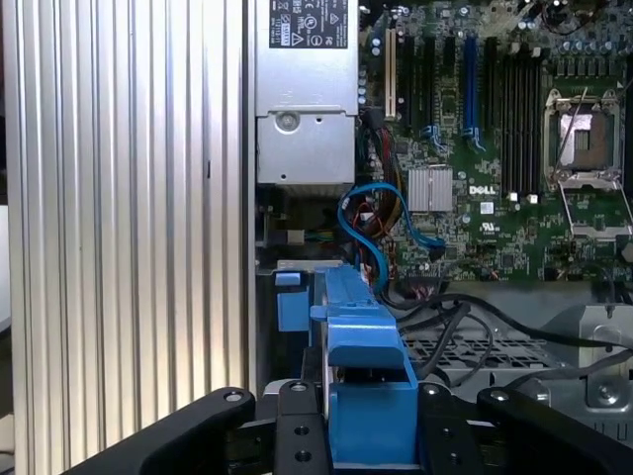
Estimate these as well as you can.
camera to the blue carrier @ (366, 380) distance pls
Answer in cm. No need to be exact. Answer in JSON.
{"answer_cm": 11}
Let me know the depth of pixel (440, 232). Answer in cm. No need to be exact. Answer in JSON.
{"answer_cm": 40}
What's the depth to pixel (574, 332) in cm? No need to be exact. Answer in JSON.
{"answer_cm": 32}
What's the range from the camera to pixel (176, 424) in cm? No need to be exact. Answer in JSON.
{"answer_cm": 10}
